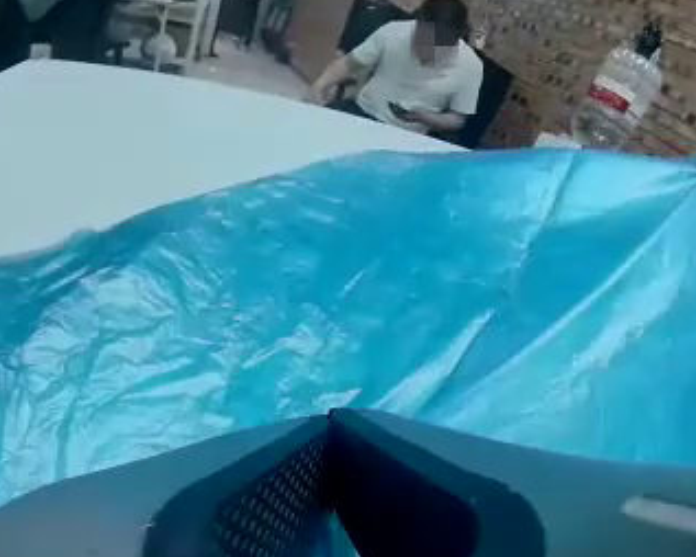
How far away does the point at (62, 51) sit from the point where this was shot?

25.4 inches

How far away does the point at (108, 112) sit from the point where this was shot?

9.8 inches

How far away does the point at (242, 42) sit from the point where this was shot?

160.8 inches

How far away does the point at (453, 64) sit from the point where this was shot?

43.5 inches

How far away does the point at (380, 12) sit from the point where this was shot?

75.8 inches

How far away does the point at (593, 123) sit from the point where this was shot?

42.3 inches

